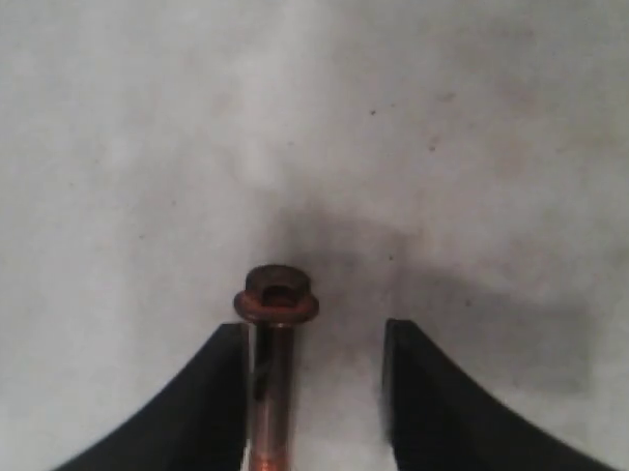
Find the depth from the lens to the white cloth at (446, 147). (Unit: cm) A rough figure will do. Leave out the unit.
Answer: 12
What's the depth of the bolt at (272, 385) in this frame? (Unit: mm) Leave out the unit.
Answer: 124
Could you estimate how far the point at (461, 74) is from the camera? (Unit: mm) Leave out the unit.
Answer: 114
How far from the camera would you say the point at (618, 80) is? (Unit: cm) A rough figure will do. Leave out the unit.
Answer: 11
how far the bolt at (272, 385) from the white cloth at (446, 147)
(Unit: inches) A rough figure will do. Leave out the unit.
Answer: 3
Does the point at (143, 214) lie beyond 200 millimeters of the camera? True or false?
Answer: false
